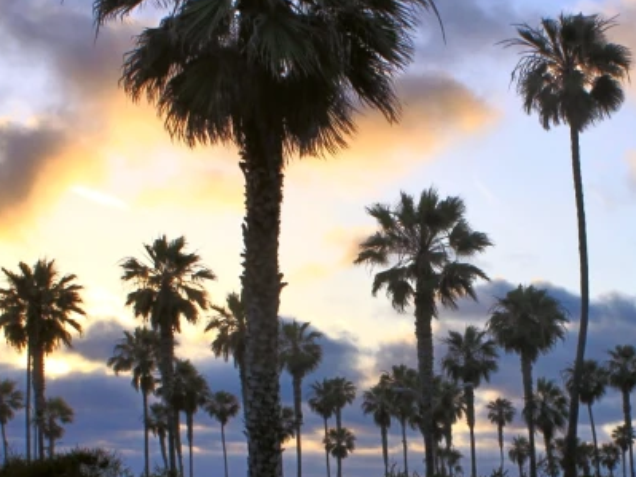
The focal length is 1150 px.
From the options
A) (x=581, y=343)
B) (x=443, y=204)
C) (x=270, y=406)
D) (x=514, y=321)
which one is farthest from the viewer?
(x=514, y=321)

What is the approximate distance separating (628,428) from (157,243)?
3778 cm

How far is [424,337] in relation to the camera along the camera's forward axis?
46.5 m

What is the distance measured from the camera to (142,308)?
188ft

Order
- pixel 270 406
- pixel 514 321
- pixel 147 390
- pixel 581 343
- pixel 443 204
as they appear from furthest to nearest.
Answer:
1. pixel 147 390
2. pixel 514 321
3. pixel 443 204
4. pixel 581 343
5. pixel 270 406

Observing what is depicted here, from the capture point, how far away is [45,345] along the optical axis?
61.2 m

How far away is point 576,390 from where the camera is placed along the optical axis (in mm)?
34788

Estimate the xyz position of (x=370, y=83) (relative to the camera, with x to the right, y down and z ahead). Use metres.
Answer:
(0.82, -2.41, 17.93)

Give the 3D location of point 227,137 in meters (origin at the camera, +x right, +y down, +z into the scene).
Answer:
(-1.36, -1.52, 17.67)

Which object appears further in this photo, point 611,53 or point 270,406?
point 611,53

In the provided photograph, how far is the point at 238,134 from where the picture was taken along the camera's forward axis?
1760cm

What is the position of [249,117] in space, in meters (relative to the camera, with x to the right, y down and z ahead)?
(-1.01, -1.80, 17.25)

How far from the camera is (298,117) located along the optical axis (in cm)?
1746

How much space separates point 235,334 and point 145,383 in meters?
12.5

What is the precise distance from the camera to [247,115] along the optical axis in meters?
17.2

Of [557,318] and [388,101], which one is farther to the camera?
[557,318]

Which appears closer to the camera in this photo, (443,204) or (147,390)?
(443,204)

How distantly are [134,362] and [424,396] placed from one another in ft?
125

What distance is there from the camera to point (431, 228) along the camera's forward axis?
156ft

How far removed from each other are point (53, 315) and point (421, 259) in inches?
898

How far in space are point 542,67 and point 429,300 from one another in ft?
40.8

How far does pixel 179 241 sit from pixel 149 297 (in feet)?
10.2

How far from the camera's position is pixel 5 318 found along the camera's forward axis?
6132 cm
